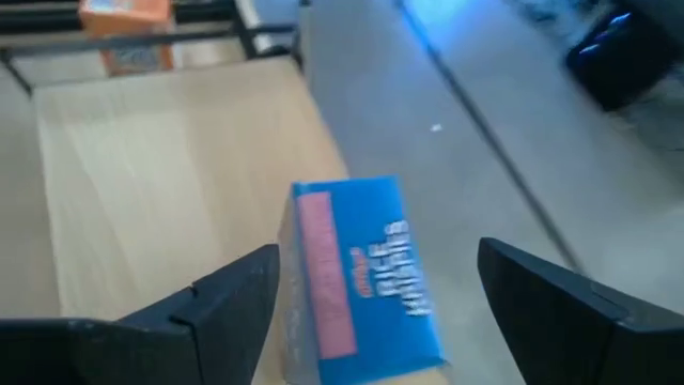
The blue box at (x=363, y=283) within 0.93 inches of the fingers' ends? Yes.
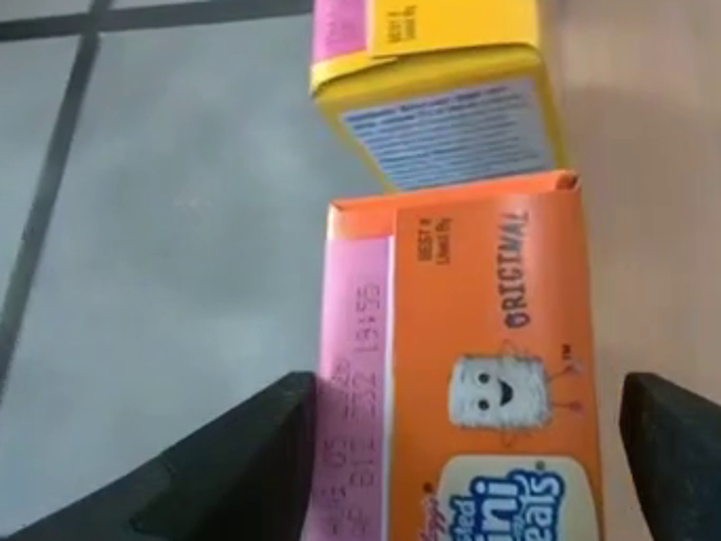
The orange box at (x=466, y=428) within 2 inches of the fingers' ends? Yes.
